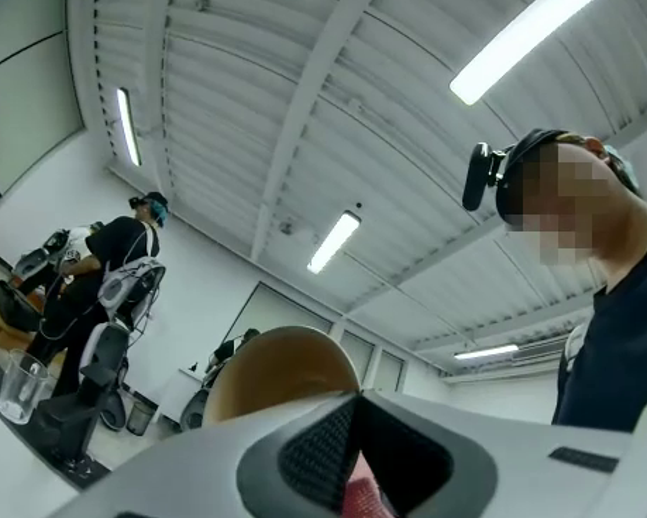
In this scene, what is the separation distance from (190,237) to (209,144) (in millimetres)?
1894

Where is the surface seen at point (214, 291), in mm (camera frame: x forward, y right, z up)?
(3460, -1863, -517)

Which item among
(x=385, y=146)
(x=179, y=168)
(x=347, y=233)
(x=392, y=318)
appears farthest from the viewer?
(x=392, y=318)

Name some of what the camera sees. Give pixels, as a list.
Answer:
- tan bowl (276, 369)

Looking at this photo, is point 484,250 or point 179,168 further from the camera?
point 179,168

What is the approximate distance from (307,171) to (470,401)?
17.289 ft

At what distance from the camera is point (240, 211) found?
125.26 inches

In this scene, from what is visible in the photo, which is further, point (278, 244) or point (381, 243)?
point (278, 244)

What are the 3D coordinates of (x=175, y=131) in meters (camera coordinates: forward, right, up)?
(2.456, -2.015, 1.747)

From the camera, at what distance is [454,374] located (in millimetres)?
3915

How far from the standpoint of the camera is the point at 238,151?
2.375m

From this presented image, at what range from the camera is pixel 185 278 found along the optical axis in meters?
3.337

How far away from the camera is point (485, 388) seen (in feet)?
10.346

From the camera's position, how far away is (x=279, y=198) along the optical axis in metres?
2.677

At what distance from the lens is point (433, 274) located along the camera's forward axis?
2535 millimetres

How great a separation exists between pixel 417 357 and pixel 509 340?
6.697 feet

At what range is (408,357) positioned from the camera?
4107mm

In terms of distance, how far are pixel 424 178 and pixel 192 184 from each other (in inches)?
130.51
